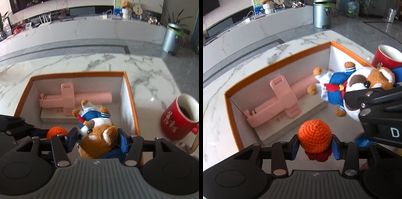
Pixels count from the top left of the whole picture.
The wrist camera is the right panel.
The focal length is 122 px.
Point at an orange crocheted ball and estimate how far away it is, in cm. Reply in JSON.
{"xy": [315, 135], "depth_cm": 12.5}
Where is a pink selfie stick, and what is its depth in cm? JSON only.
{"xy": [281, 100], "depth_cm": 19.6}
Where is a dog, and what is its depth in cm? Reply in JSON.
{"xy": [356, 84], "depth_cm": 12.6}
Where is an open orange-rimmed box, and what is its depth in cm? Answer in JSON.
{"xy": [283, 62], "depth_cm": 18.6}
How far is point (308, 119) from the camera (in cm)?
25.1
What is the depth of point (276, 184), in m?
0.050
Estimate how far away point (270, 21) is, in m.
1.162
